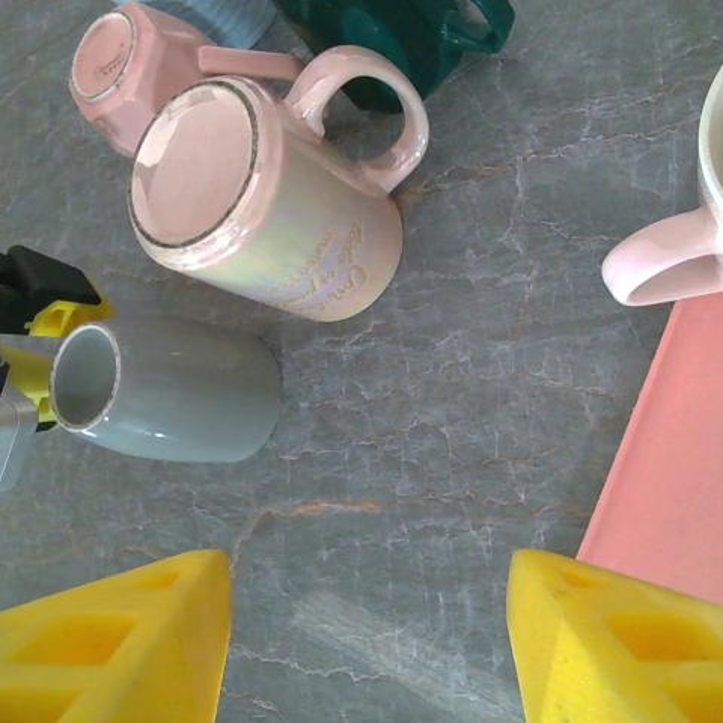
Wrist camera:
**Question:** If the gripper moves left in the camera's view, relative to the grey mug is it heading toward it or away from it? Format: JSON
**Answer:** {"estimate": "toward it"}

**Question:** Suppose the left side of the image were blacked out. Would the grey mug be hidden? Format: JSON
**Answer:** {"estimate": "yes"}

